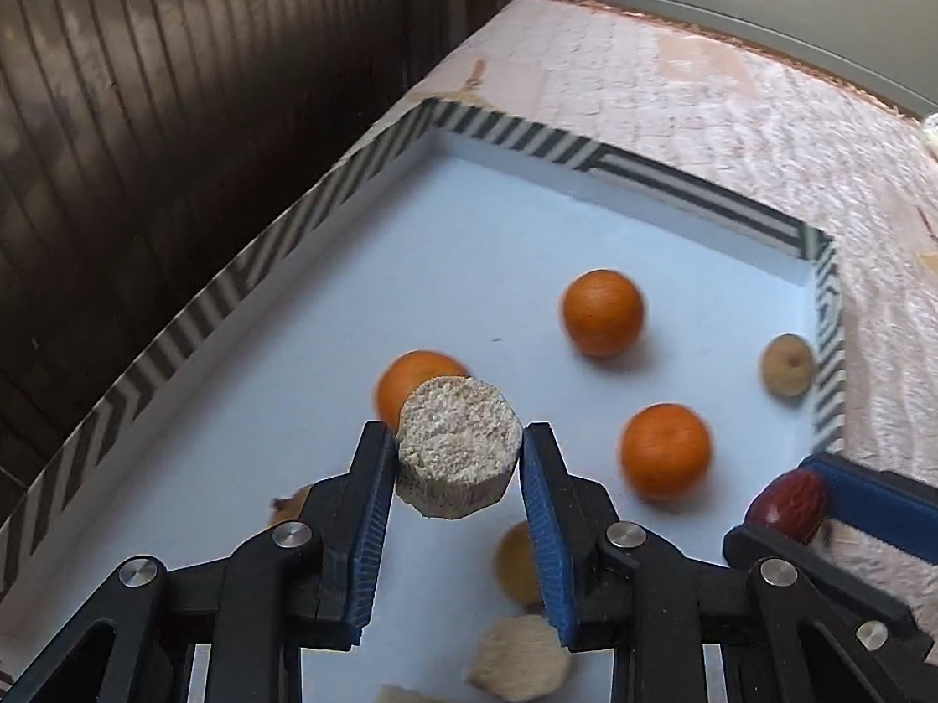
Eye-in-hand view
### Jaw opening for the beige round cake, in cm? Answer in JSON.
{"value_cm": 2.7}

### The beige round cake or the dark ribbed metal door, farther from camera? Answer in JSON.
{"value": "dark ribbed metal door"}

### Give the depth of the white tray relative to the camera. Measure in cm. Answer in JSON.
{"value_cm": 25.3}

